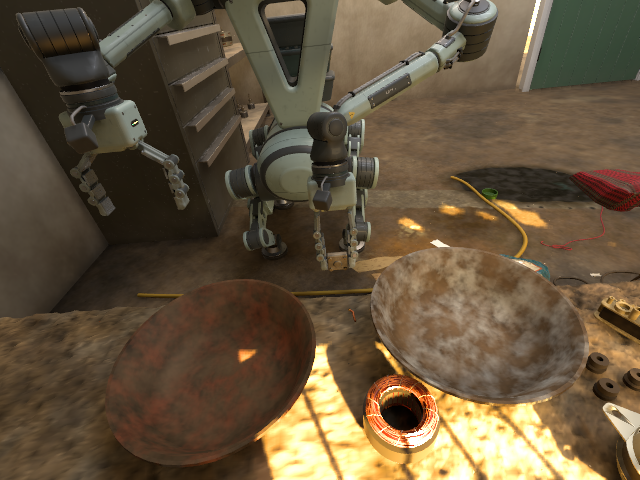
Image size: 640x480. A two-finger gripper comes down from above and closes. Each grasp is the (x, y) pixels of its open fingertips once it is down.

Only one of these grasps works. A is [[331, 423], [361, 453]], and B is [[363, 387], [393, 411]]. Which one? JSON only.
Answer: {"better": "B", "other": "misses"}

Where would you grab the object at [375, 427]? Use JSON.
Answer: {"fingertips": [[411, 420], [446, 430]]}

